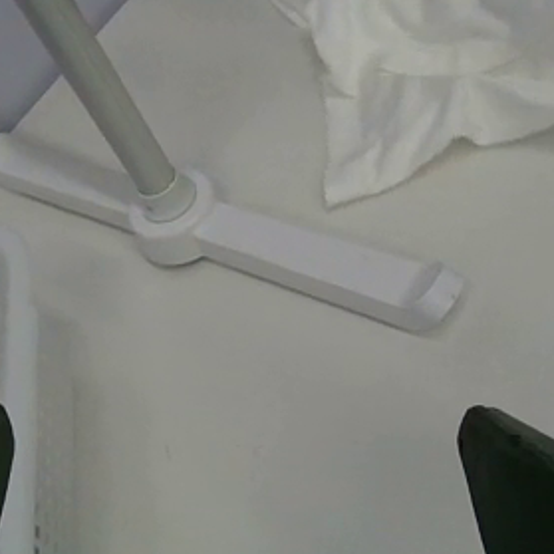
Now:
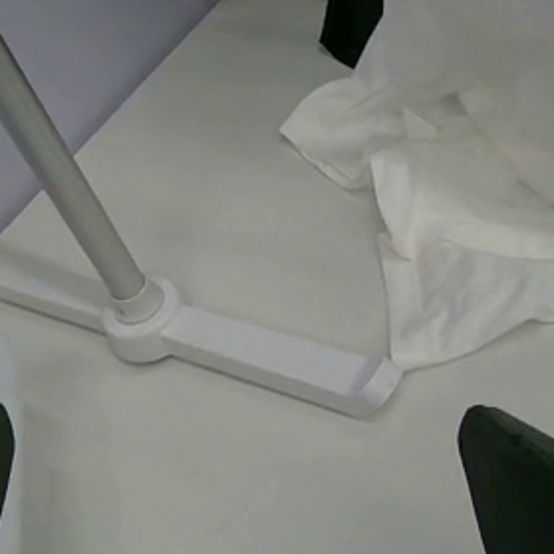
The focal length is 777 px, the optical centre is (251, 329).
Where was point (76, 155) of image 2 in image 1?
[97, 35]
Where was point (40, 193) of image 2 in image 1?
[60, 77]
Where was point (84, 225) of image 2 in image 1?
[106, 110]
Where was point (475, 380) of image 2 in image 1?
[547, 292]
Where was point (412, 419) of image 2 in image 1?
[473, 335]
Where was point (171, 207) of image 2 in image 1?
[205, 91]
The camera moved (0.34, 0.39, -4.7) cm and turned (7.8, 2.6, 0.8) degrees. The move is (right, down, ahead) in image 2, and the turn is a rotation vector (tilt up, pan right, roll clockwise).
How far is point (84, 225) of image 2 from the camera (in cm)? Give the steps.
In image 1: (106, 110)
Lens distortion: small
With the camera's turn undone = (106, 110) rotated by (-7.8, -2.6, -0.8) degrees = (71, 221)
Parallax in x = 71 - 84 = -13 px
Pixels from centre = 71 - 251 = -180 px
Depth = (focal length * move right - pixels from centre * move ahead) / parallax = (777 * 0.34 - (-180) * (-4.7)) / (-13) = (264.18 - 846) / (-13) = -581.82 / (-13) = 44.8 cm
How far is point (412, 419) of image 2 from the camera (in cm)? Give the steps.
In image 1: (473, 335)
Lens distortion: small
With the camera's turn undone = (473, 335) rotated by (-7.8, -2.6, -0.8) degrees = (438, 438)
Parallax in x = 438 - 412 = 26 px
Pixels from centre = 438 - 251 = 187 px
Depth = (focal length * move right - pixels from centre * move ahead) / parallax = (777 * 0.34 - 187 * (-4.7)) / 26 = (264.18 - (-878.9)) / 26 = 1143.08 / 26 = 44.0 cm
